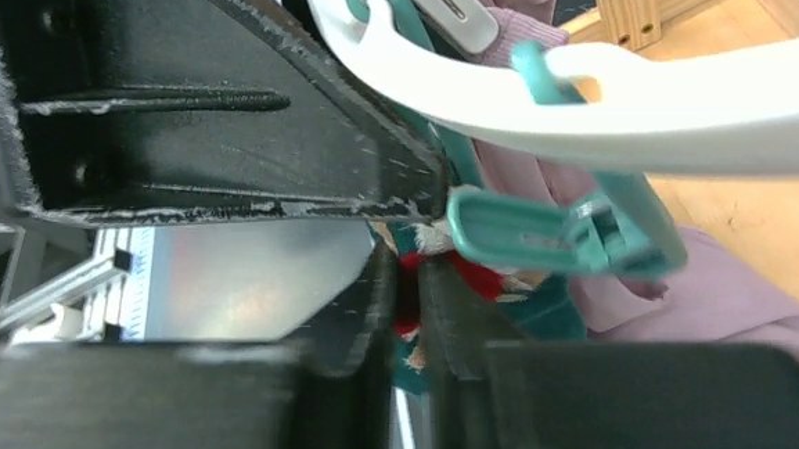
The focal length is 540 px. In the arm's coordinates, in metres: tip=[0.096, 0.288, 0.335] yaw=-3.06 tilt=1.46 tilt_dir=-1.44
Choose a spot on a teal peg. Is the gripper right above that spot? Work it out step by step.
Teal peg: pixel (561, 236)
Where the gripper would land: (407, 249)
Offset right in the picture ≈ 0.044 m
Offset up in the picture ≈ -0.013 m (measured parallel to the ground, though from here the point appears above the landing spot)
Picture right, in the arm's axes = (cos(yaw), sin(yaw)) = (cos(-3.06), sin(-3.06)) = (-0.997, -0.082)
Picture up, in the arm's axes = (-sin(yaw), cos(yaw)) = (0.082, -0.997)
Move = offset right × picture right + offset up × picture up = 0.044 × (-0.997, -0.082) + (-0.013) × (0.082, -0.997) = (-0.045, 0.009) m
New position = tip + move = (0.096, 0.288) + (-0.045, 0.009) = (0.051, 0.297) m
Distance to move = √((-0.045)² + 0.009²) = 0.046 m
Lined up (within 0.02 m)? 0.046 ≥ 0.02, so no
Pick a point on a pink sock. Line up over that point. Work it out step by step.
Pink sock: pixel (741, 312)
Where the gripper would land: (407, 249)
Offset right in the picture ≈ 0.096 m
Offset up in the picture ≈ 0.046 m (measured parallel to the ground, though from here the point appears below the landing spot)
Picture right, in the arm's axes = (cos(yaw), sin(yaw)) = (cos(-3.06), sin(-3.06)) = (-0.997, -0.082)
Picture up, in the arm's axes = (-sin(yaw), cos(yaw)) = (0.082, -0.997)
Move = offset right × picture right + offset up × picture up = 0.096 × (-0.997, -0.082) + 0.046 × (0.082, -0.997) = (-0.092, -0.054) m
New position = tip + move = (0.096, 0.288) + (-0.092, -0.054) = (0.004, 0.234) m
Distance to move = √((-0.092)² + (-0.054)²) = 0.107 m
Lined up before moving (within 0.02 m)? 0.107 ≥ 0.02, so no
